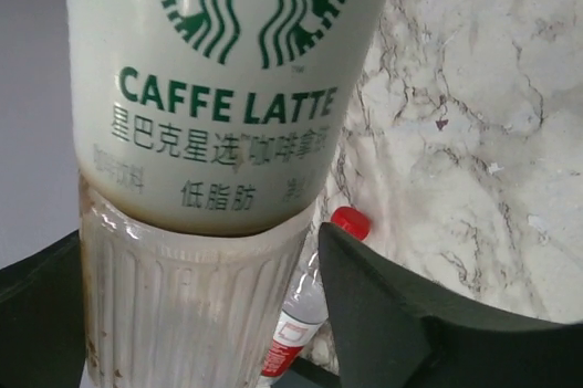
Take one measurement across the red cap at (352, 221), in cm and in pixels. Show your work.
Real span ≈ 3.2 cm
Edges: (335, 210), (368, 231)
Span in the image = √((368 - 335)² + (231 - 210)²) = 39 px
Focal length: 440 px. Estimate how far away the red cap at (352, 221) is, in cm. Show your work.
Depth = focal length · real span / span in the image = 440 · 3.2 / 39 = 36.1 cm
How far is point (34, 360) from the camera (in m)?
0.096
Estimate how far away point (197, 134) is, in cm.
6.6
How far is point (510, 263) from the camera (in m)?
0.284
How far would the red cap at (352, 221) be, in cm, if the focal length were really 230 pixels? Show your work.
Depth = focal length · real span / span in the image = 230 · 3.2 / 39 = 18.9 cm
